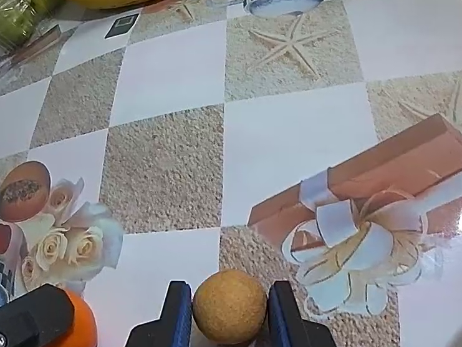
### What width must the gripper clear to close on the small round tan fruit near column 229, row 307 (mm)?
25 mm.

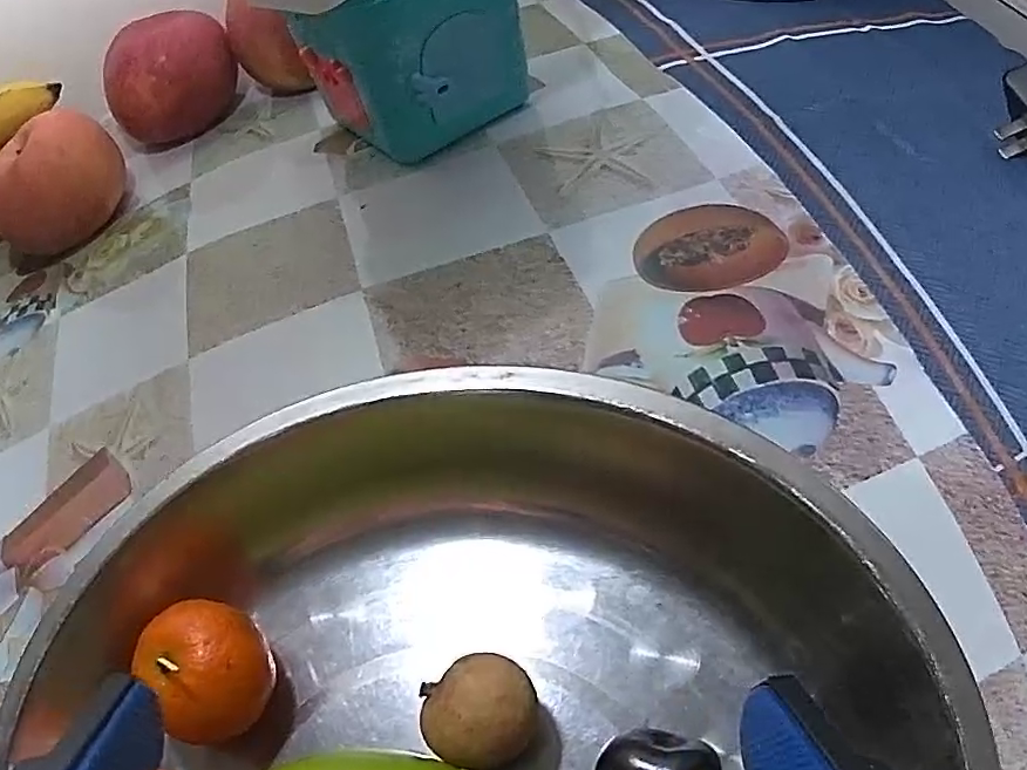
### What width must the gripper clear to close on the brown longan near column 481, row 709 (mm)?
26 mm.

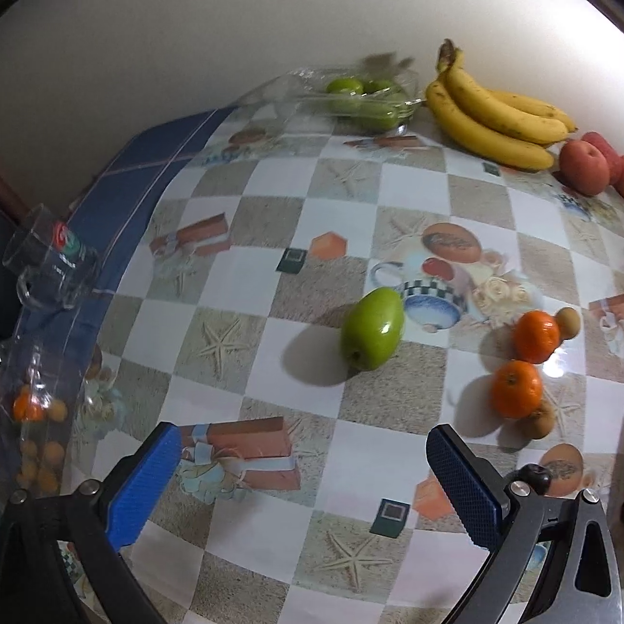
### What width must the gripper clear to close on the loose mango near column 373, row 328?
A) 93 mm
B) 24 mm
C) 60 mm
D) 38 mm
D)

